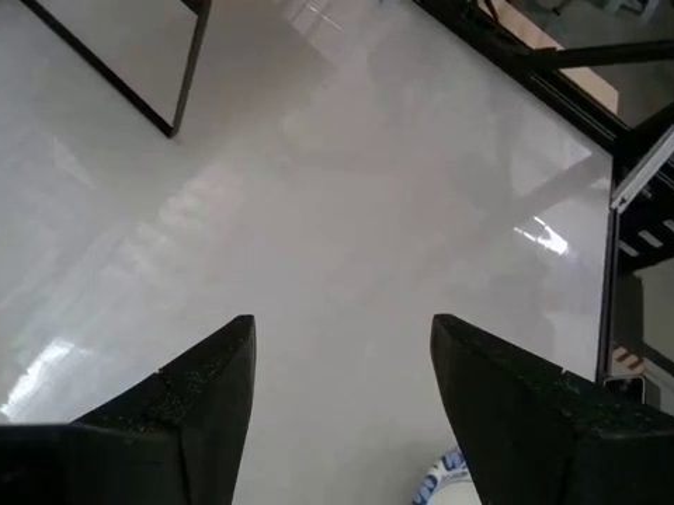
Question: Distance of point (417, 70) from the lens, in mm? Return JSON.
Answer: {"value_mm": 628}

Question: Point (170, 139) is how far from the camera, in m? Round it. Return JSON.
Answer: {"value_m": 0.41}

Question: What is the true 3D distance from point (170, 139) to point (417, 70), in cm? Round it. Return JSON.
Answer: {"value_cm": 37}

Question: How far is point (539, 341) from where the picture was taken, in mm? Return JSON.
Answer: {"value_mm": 515}

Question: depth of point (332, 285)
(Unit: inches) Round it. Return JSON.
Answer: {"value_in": 17}

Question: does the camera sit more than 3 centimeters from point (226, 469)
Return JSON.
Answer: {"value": true}

